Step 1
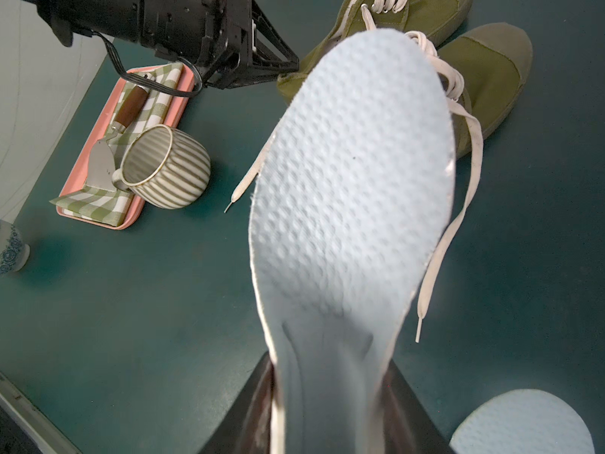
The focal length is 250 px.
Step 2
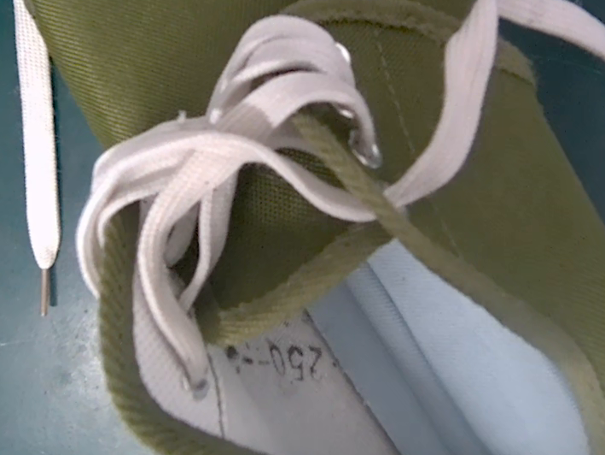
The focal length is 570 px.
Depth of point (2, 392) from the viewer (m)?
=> 0.233 metres
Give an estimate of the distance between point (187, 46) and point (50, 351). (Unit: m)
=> 0.145 metres
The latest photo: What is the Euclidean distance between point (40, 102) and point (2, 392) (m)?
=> 0.115 metres
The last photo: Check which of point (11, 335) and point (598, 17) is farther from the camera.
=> point (11, 335)
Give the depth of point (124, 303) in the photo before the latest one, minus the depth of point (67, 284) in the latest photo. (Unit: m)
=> 0.169 metres
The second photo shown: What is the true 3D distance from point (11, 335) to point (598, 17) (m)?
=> 0.234 metres
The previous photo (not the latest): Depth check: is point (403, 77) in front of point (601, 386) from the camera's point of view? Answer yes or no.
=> yes
